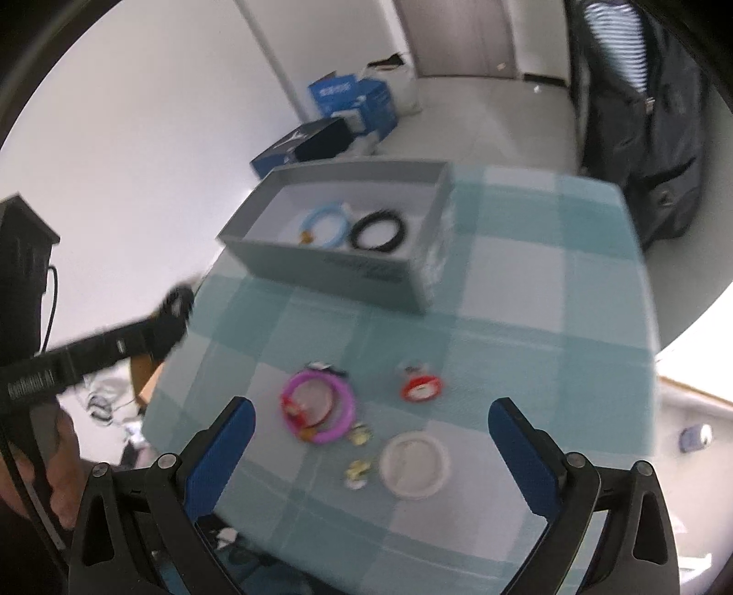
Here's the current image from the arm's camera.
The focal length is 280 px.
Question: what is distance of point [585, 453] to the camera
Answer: 11.6 centimetres

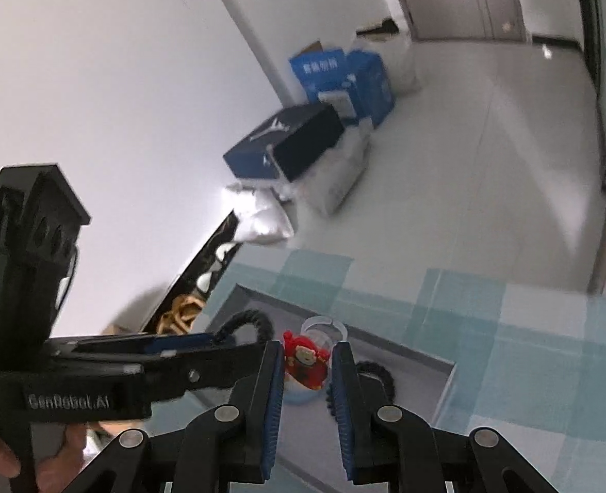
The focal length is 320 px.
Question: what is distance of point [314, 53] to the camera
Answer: 107.3 centimetres

